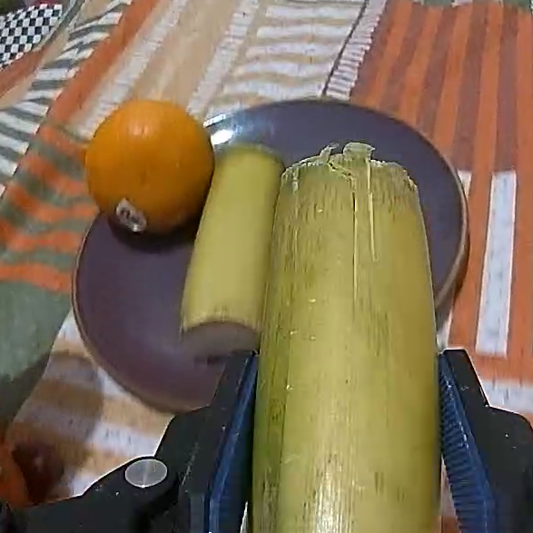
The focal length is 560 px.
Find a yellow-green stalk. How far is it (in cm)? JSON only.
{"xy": [347, 402], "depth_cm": 9.4}
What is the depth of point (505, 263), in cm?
24.5
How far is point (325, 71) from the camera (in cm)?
36.9
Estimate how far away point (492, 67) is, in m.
0.362
